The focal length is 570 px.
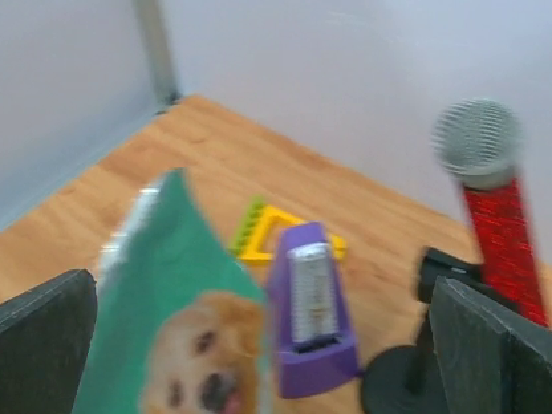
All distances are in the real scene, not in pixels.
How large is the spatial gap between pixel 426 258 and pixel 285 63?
1.421 ft

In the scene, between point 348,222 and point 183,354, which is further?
point 348,222

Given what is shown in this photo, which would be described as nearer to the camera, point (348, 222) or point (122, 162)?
point (348, 222)

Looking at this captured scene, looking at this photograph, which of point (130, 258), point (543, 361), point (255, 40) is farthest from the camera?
point (255, 40)

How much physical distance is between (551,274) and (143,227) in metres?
0.58

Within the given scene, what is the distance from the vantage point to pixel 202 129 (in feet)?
3.00

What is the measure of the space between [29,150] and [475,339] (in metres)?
0.83

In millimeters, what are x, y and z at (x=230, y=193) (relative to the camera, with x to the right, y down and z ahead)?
(-65, -20, 816)

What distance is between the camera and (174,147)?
88.7 cm

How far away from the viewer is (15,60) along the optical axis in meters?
0.76

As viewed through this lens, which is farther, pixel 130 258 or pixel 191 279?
pixel 191 279

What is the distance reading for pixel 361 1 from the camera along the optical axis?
2.136 ft

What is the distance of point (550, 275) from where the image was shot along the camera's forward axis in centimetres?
69.6

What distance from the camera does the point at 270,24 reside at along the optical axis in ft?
2.51

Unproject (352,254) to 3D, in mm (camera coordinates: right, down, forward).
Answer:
(98, 61, 732)

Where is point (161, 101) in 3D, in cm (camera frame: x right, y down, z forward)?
(-20.0, -18.3, 99.8)

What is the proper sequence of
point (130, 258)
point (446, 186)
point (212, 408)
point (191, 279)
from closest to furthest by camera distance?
1. point (130, 258)
2. point (191, 279)
3. point (212, 408)
4. point (446, 186)

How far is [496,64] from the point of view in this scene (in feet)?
1.94

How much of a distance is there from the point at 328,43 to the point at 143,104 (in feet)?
1.27

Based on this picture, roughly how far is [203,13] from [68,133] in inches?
10.81

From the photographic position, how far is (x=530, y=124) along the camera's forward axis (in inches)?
23.91

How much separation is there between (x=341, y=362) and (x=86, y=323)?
1.572 feet

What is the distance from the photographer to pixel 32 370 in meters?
0.11
